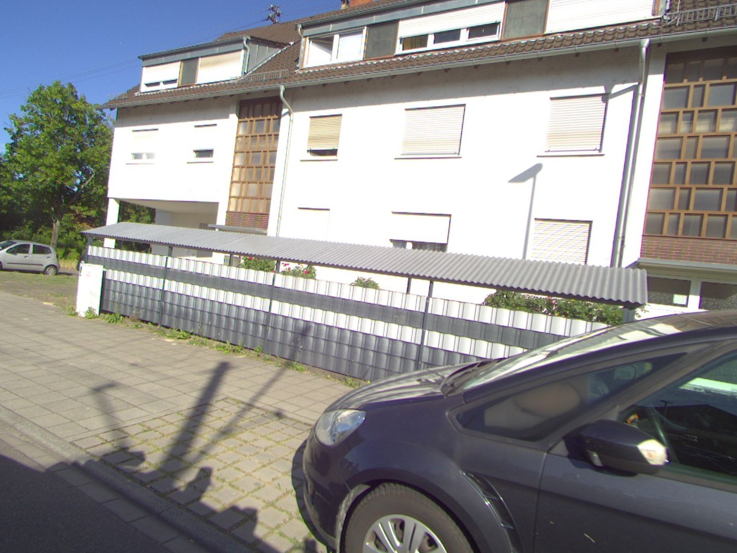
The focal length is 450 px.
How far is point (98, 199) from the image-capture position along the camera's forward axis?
3190cm

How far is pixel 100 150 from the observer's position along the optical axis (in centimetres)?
3003

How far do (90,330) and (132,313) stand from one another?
2.91 ft

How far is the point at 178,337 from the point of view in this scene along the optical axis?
7.59m

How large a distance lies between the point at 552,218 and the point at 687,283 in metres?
2.90

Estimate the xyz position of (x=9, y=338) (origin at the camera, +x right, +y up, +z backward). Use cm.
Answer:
(-539, -90, -659)

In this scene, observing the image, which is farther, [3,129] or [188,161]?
[3,129]

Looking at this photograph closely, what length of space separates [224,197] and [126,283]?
747cm

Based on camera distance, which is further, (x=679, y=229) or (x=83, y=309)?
(x=679, y=229)

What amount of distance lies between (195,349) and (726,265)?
9554 millimetres

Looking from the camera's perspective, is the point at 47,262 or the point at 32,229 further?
the point at 32,229

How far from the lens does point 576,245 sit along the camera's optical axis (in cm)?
1048

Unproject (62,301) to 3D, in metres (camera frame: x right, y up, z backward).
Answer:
(-7.12, -0.56, -10.29)

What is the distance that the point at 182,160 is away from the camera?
16.8 metres

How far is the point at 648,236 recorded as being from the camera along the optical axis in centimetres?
978

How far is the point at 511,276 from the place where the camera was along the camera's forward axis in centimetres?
556

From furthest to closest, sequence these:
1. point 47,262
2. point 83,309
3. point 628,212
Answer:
point 47,262 → point 628,212 → point 83,309

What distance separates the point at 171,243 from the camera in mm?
8047

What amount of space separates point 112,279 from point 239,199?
714 centimetres

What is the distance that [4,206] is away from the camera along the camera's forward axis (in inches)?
1641

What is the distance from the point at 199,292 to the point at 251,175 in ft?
31.8

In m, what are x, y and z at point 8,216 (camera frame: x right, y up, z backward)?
(-35.43, 5.68, -43.43)

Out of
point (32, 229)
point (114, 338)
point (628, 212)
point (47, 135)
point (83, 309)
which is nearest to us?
point (114, 338)
